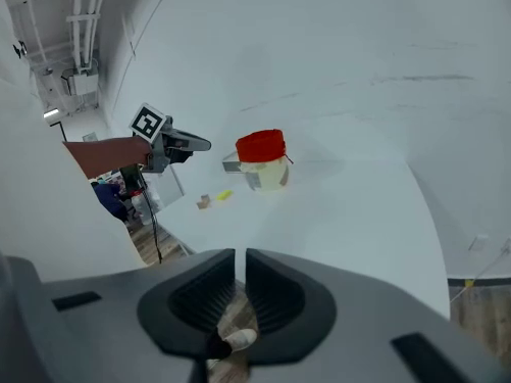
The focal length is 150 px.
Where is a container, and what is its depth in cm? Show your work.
Pixel: (261, 151)
Edge pixels: (240, 165), (285, 157)
Apparent span = √((285 − 240)² + (165 − 157)²) = 46 px
Actual span ≈ 16.3 cm
Distance from the camera = focal length × actual span ÷ apparent span = 150 × 16.3 ÷ 46 = 53.2 cm
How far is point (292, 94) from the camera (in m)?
0.60
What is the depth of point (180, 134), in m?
0.36
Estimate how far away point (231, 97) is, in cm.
79.4
